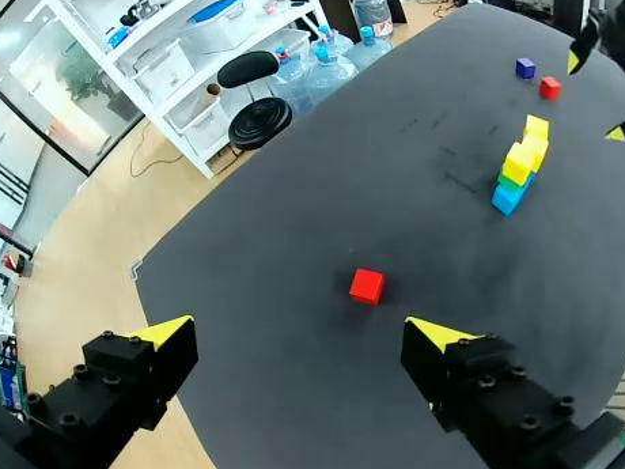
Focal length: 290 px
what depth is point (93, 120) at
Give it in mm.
Point (93, 120) sits about 2245 millimeters away.
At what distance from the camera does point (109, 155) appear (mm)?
2539 millimeters, roughly.
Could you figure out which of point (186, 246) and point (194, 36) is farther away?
I think point (194, 36).
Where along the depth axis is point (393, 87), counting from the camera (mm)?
472 millimeters.
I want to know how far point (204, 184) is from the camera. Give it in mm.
About 1693 millimeters from the camera.
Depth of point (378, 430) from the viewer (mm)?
That's 256 millimeters.
